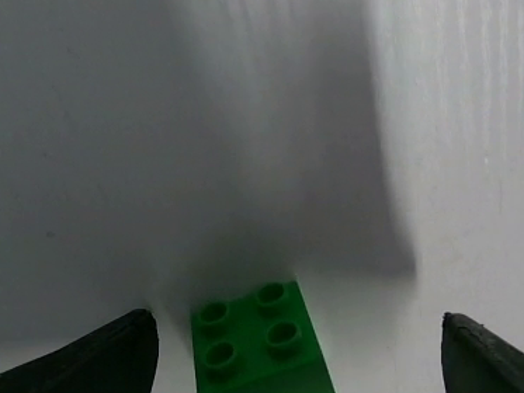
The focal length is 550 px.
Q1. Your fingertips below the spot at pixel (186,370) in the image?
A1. No.

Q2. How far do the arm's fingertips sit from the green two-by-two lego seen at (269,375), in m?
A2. 0.023 m.

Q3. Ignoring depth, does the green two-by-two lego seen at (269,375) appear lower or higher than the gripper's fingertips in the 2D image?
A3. Lower.

